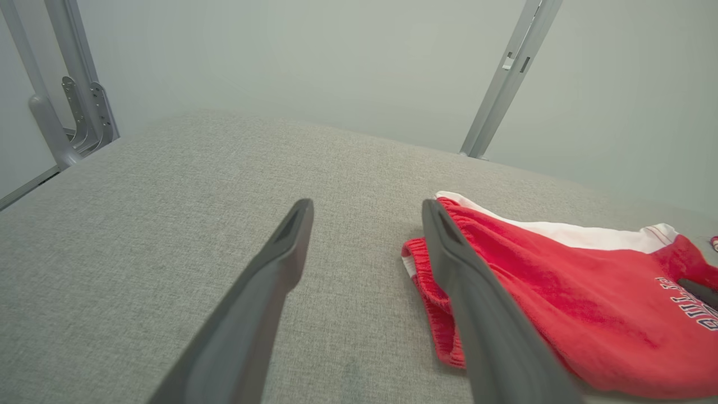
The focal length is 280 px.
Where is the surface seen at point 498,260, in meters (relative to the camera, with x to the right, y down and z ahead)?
(0.112, 0.054, 0.219)

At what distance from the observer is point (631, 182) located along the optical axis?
0.792 meters

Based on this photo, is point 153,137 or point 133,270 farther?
point 153,137

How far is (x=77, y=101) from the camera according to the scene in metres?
0.691

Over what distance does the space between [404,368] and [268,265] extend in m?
0.138

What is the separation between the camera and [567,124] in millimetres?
703

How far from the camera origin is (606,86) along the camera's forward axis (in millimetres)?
642

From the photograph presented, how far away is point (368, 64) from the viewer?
636mm

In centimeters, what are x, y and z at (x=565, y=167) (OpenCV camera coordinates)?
(59.4, -7.5, 77.7)

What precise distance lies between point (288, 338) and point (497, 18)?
703 millimetres

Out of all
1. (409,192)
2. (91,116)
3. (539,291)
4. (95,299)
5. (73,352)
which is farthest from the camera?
(91,116)

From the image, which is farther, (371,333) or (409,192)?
(409,192)

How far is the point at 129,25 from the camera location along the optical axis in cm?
59.5

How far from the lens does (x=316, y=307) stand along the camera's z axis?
18.4 centimetres

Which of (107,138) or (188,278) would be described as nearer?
(188,278)

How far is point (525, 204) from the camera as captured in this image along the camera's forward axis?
1.096ft

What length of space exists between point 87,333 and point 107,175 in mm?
170

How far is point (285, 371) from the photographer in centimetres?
15.4

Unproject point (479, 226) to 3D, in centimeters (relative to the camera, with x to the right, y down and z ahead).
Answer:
(10.0, 2.8, 22.7)

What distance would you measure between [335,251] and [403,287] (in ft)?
0.197

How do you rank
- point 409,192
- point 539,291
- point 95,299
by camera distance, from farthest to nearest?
point 409,192
point 539,291
point 95,299

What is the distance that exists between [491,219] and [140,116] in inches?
35.50

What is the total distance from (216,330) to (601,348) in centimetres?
22.0
